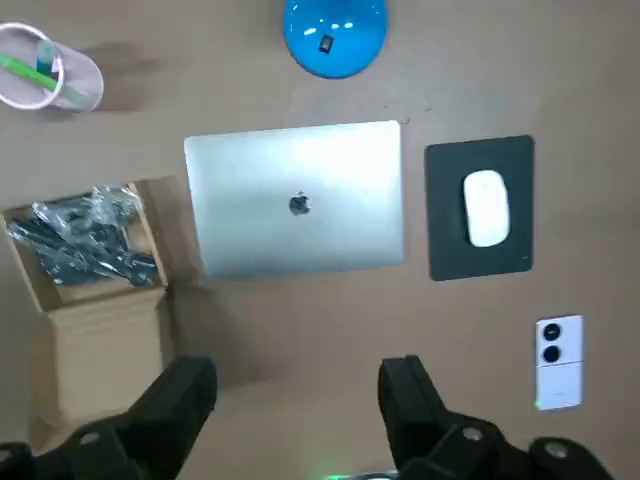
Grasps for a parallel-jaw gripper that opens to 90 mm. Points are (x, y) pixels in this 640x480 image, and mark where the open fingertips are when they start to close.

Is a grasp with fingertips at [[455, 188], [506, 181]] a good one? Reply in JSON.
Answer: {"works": true}

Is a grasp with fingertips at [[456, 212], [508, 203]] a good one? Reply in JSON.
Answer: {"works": true}

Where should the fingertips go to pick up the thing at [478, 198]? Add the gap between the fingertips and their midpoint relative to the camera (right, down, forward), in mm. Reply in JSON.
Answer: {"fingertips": [[454, 208], [509, 189]], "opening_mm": 86, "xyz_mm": [236, -67, 573]}

